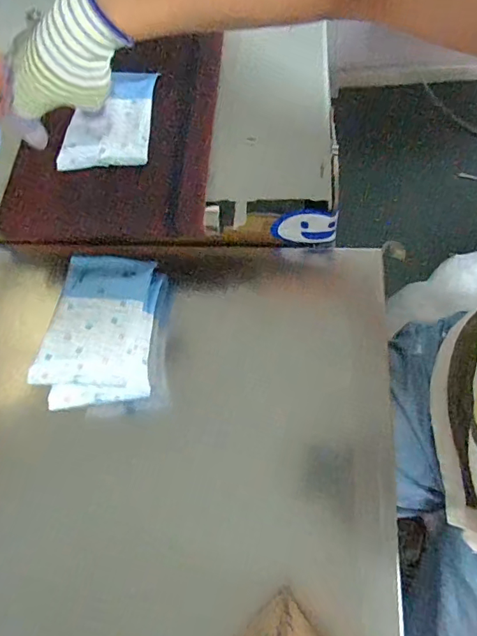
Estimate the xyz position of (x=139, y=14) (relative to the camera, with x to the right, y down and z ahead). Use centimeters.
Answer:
(-6.9, -21.7, 32.5)

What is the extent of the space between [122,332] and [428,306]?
43.1 centimetres

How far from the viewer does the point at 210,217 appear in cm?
45.7

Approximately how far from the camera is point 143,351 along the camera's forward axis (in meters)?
0.456

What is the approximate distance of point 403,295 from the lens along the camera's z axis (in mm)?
672

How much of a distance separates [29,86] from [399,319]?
1.705ft

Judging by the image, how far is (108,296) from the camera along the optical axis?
474mm

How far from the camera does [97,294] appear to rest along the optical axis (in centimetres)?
47.8

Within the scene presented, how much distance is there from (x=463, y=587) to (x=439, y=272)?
39.5 centimetres

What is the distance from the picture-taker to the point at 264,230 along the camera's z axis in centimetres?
50.7

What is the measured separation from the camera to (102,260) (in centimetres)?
49.6

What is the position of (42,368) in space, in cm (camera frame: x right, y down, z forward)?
(-17.0, 4.0, 45.1)

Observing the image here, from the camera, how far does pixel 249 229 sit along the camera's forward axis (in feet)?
1.656

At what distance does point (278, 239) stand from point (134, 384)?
0.211 m

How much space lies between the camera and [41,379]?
0.451 meters

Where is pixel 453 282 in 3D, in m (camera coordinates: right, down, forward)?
(0.319, -0.055, 0.665)
